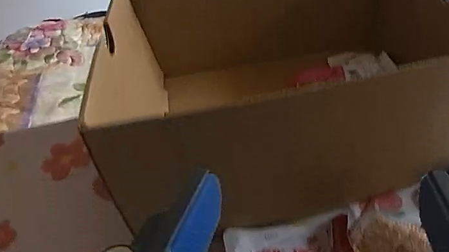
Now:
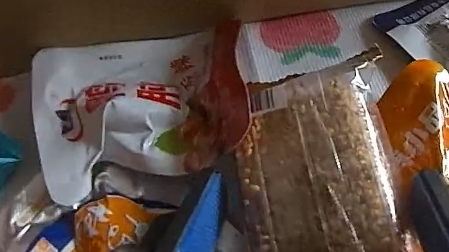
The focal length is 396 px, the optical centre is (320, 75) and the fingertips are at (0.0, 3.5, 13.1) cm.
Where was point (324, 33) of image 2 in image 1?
[393, 204]
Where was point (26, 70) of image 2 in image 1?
[219, 240]
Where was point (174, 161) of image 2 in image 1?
out of view
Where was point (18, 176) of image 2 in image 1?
out of view
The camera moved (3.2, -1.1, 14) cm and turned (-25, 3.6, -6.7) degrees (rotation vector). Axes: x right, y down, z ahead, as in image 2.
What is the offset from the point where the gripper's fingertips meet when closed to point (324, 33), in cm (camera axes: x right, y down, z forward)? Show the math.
Same point in image 1: (393, 204)
Lens distortion: too large to triangulate
Depth ≈ 17.1 cm
Right of the camera = (x - centre x) × depth / focal length = (324 - 320) × 17.1 / 396 = 0.2 cm
Down from the camera = (y - centre y) × depth / focal length = (33 - 75) × 17.1 / 396 = -1.8 cm
Offset = (right, down, depth) - fingertips = (0.2, -1.8, 17.1) - (0.0, 3.5, 13.1) = (0.2, -5.3, 4.0) cm
Is that point where the fingertips would close? no
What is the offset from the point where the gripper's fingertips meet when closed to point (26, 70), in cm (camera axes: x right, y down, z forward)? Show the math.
Same point in image 1: (219, 240)
Lens distortion: too large to triangulate
Depth ≈ 13.6 cm
Right of the camera ≈ -12.7 cm
Down from the camera ≈ -0.2 cm
Offset = (right, down, depth) - fingertips = (-12.7, -0.2, 13.6) - (0.0, 3.5, 13.1) = (-12.7, -3.7, 0.5) cm
Is that point where the fingertips would close? no
